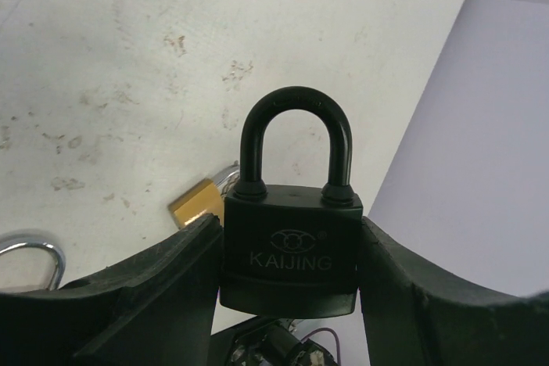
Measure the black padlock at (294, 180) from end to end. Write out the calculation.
True span ≈ 8.6 cm
Opposite edges: (287, 317), (299, 87)
Span in pixels = √((299 − 287)² + (317 − 87)²) = 230 px
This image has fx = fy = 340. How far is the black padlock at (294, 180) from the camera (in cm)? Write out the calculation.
Depth = focal length × true span / span in pixels = 340 × 8.6 / 230 = 12.7 cm
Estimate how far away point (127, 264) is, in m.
0.089
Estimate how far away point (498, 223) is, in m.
0.692
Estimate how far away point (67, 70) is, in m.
0.216
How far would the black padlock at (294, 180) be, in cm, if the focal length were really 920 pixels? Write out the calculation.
Depth = focal length × true span / span in pixels = 920 × 8.6 / 230 = 34.4 cm
